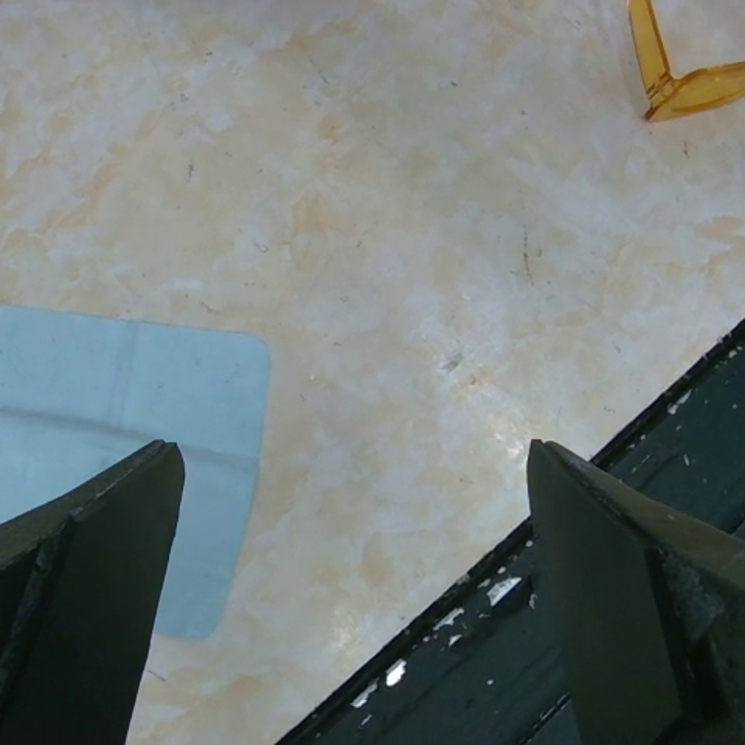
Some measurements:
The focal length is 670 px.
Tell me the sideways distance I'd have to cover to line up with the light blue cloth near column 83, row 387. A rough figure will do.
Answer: left 5 in
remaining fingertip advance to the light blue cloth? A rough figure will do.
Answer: around 4 in
